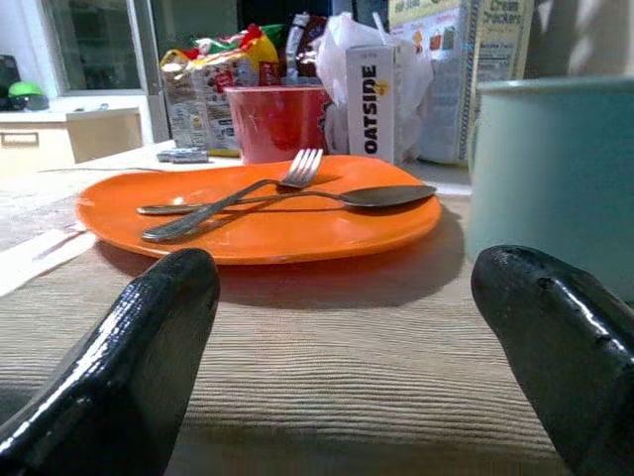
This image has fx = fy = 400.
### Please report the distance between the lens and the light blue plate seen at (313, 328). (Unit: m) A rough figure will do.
not in frame

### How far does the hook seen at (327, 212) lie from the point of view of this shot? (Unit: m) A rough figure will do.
no hook in this image

